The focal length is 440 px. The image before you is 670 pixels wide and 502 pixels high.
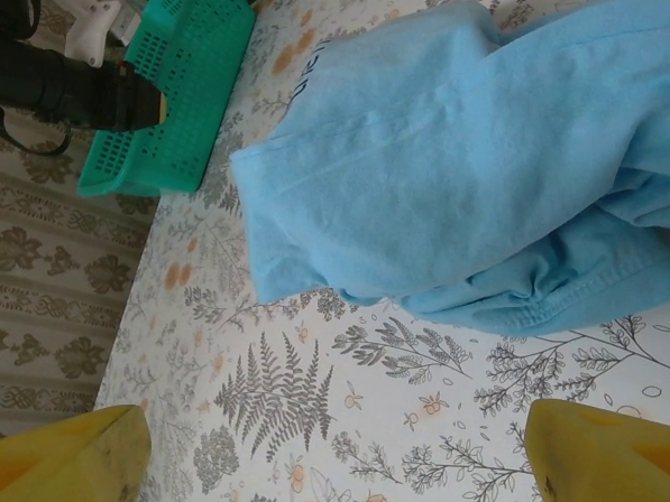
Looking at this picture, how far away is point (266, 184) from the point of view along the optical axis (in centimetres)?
20.4

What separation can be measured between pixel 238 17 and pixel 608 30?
557 mm

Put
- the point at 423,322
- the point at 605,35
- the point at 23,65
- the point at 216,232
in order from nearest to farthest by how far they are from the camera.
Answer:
the point at 605,35
the point at 423,322
the point at 23,65
the point at 216,232

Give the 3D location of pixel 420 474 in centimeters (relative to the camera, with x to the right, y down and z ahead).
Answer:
(4.7, 12.3, 23.7)

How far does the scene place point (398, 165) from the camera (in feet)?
0.63

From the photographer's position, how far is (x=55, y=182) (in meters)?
0.68

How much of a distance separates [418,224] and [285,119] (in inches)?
3.04

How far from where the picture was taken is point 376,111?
193 mm

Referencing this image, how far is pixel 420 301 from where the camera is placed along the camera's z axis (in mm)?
241

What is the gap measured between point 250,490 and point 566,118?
0.33 metres

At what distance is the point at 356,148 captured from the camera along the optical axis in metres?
0.20

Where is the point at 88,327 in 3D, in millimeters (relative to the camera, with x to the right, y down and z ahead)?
(-405, 126, 709)

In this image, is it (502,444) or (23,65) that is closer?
(502,444)

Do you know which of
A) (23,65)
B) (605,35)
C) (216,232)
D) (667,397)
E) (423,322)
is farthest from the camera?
(216,232)

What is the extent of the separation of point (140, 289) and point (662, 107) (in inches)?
25.24

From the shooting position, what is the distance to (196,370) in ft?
1.47

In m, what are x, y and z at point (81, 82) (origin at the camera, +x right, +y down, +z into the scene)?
(-0.237, -0.158, 0.406)

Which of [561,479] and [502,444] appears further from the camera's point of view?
[502,444]

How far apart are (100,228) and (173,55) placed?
0.34 meters

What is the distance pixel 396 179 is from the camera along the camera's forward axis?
194 mm

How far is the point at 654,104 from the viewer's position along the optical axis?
15.1 centimetres

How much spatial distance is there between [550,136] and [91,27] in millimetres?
450
